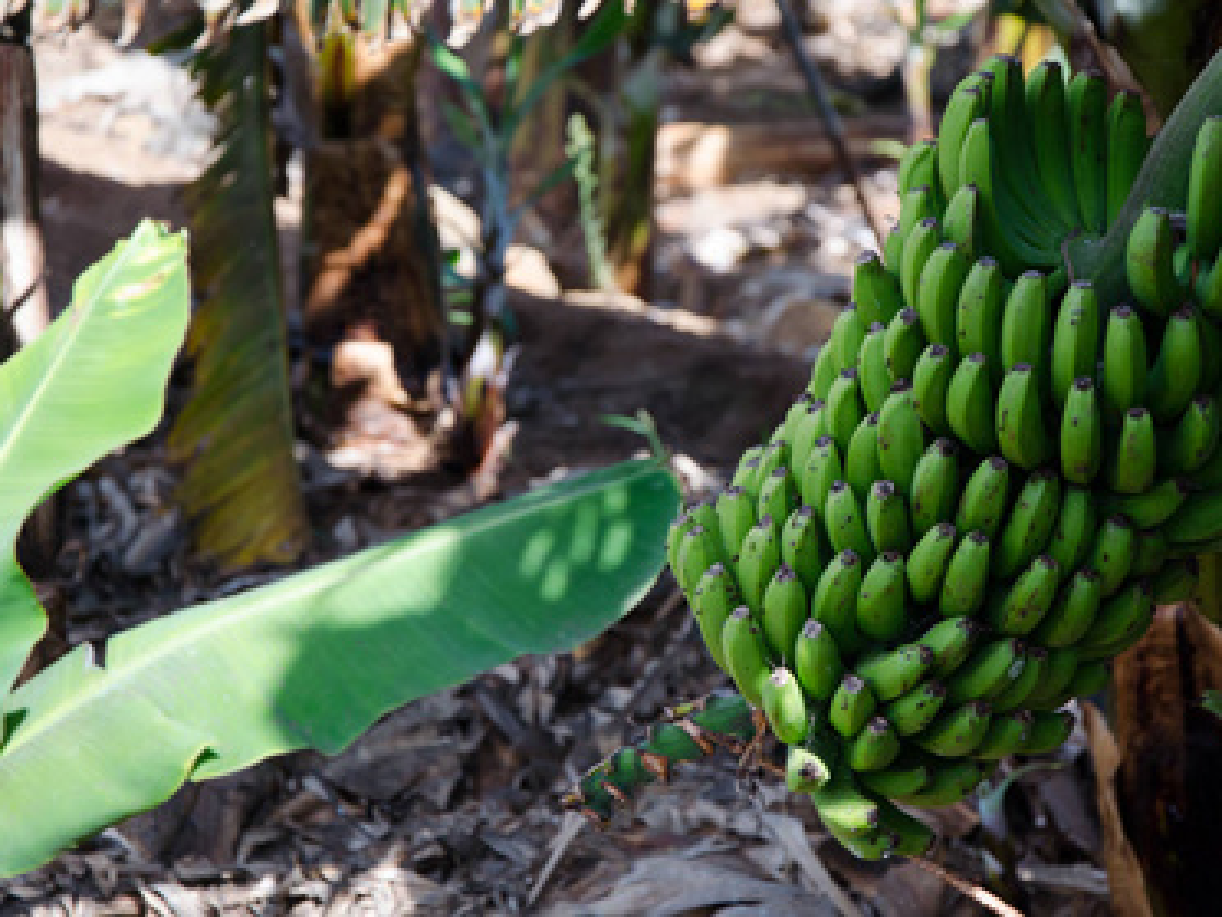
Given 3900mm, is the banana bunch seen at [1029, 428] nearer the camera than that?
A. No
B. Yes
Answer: B. Yes
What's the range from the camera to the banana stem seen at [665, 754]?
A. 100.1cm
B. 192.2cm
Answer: B. 192.2cm
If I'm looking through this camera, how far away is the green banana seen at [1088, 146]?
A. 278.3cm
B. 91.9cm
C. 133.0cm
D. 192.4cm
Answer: D. 192.4cm
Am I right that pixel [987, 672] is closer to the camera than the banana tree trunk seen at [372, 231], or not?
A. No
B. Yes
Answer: B. Yes
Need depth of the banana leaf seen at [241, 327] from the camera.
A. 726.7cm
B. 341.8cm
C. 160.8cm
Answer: B. 341.8cm
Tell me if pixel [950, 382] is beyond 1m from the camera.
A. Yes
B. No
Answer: A. Yes
